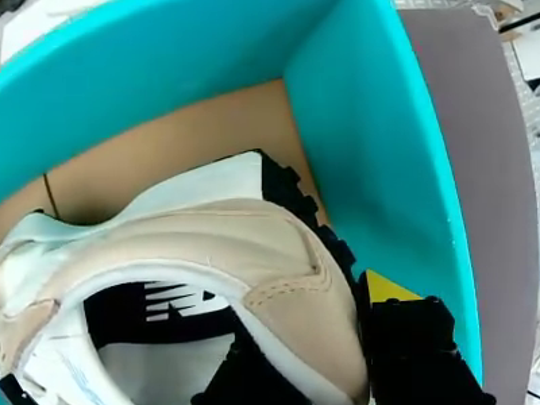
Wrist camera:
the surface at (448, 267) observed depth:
9.4 cm.
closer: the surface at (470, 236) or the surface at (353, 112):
The surface at (353, 112).
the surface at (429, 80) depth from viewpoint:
23.4 cm.
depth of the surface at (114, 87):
10.7 cm.
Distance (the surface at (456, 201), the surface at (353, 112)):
6.1 cm.
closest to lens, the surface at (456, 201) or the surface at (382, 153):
The surface at (456, 201).
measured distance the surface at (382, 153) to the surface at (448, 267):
5.5 cm.
